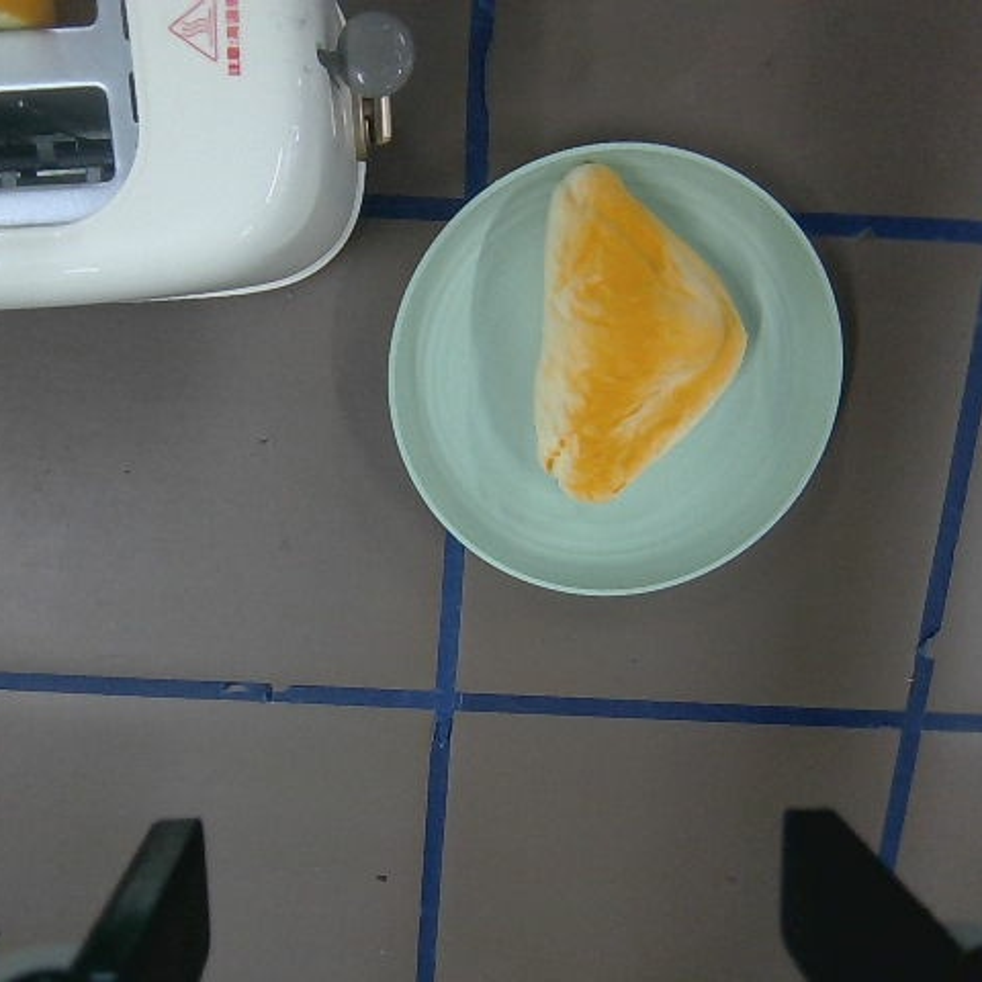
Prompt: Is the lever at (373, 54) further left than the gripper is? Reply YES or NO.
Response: YES

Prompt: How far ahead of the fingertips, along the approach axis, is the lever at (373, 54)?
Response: 145 millimetres

